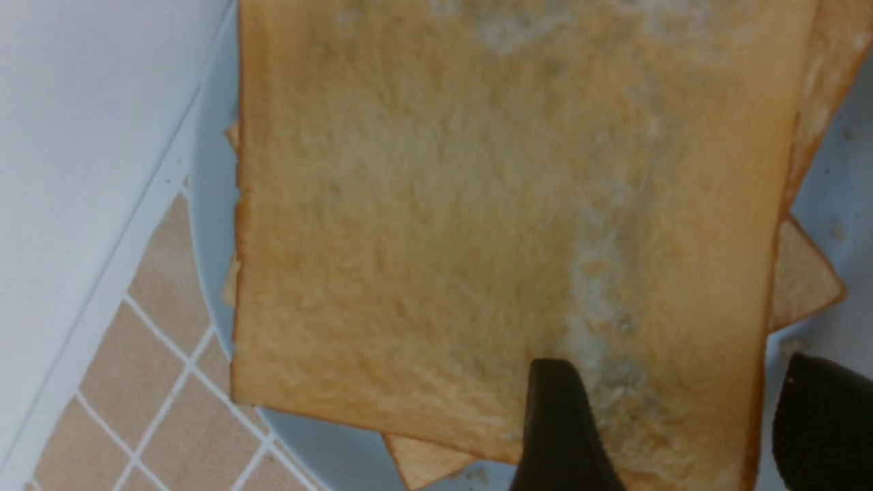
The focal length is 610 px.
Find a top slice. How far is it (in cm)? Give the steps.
Location: (444, 205)
Edges: (237, 245), (813, 245)
Apparent size = 813 − 237 = 576 px
True size ≈ 12.4 cm
Depth = focal length × true size / apparent size = 610 × 12.4 / 576 = 13.1 cm
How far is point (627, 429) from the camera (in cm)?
11.3
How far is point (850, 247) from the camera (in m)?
0.138
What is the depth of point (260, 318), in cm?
14.1
